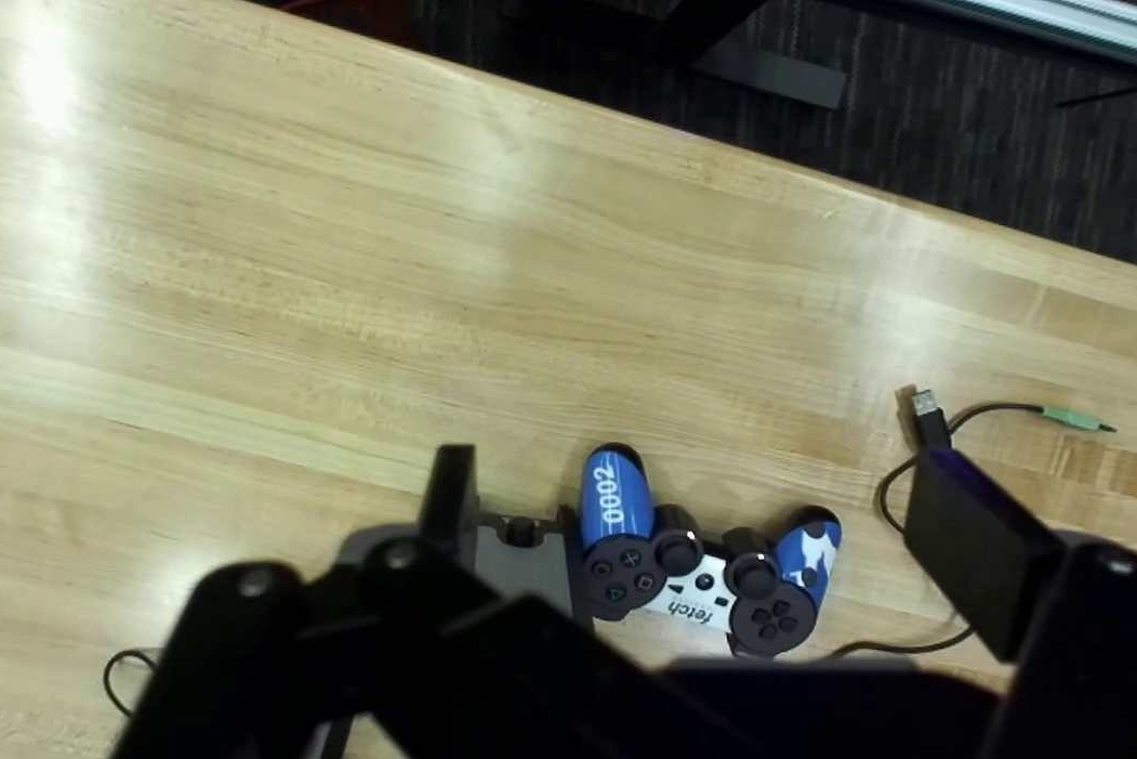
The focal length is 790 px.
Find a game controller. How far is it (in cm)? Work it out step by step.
Location: (738, 583)
Edges: (579, 521), (823, 595)
Apparent span = √((823 - 579)² + (595 - 521)²) = 255 px
Physical span ≈ 14.2 cm
Distance from the camera = focal length · physical span / apparent span = 790 · 14.2 / 255 = 44.0 cm
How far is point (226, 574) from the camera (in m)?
0.105
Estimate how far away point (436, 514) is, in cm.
12.8
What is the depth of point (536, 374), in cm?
45.4
